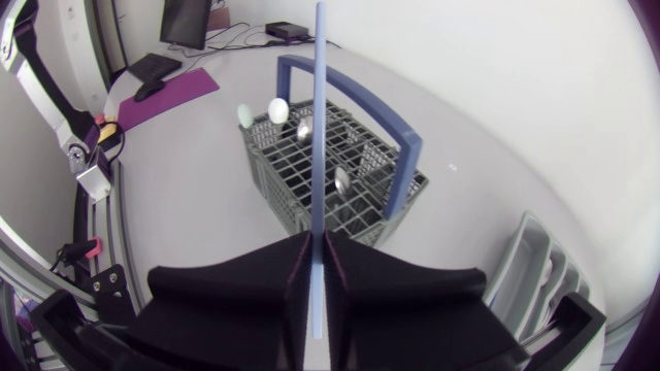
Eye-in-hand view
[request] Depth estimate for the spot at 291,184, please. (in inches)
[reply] 9.9 in
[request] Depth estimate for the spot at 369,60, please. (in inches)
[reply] 32.9 in
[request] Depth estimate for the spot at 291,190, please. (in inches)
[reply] 9.3 in
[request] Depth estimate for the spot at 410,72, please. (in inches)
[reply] 28.6 in
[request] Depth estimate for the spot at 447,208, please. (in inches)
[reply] 14.9 in
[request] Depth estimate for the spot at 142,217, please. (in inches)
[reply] 12.6 in
